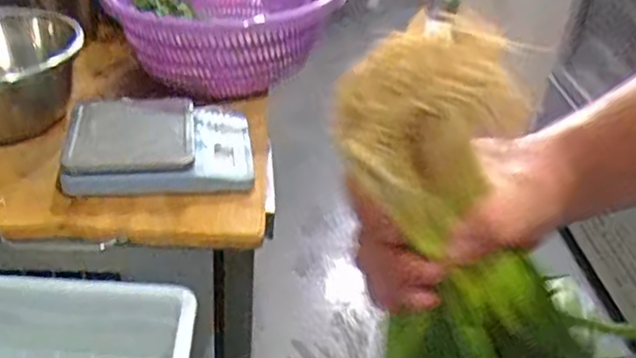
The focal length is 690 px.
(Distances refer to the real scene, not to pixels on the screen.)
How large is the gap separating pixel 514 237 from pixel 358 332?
4.737 feet

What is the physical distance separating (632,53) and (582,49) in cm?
12.4

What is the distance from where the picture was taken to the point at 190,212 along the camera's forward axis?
759 millimetres

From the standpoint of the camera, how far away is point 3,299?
676 millimetres

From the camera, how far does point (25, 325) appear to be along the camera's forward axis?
0.688 meters

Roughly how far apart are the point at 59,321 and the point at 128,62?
48.4cm

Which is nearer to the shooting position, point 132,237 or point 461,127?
point 461,127

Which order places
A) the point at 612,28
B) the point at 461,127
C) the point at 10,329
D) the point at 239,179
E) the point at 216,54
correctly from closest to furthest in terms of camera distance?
the point at 461,127
the point at 10,329
the point at 239,179
the point at 216,54
the point at 612,28

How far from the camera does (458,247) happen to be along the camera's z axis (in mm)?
362

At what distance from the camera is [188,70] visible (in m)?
0.945

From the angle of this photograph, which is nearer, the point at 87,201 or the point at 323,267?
the point at 87,201

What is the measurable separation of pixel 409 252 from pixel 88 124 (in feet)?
1.790

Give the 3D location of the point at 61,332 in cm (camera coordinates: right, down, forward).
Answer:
(-27.6, 16.5, 69.8)

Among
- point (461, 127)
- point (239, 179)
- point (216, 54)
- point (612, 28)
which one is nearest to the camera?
point (461, 127)

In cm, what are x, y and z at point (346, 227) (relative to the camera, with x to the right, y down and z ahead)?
(8.1, 15.7, 225.0)

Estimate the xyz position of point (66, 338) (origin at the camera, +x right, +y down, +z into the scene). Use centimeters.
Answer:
(-27.1, 17.2, 69.9)

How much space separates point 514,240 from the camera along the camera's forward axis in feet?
1.237

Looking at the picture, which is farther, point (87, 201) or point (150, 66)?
point (150, 66)

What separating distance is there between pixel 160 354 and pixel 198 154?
0.234m

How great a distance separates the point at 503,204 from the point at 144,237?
1.508ft

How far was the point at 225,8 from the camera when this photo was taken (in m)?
1.187

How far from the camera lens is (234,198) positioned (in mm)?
788

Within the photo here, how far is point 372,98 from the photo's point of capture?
339 millimetres
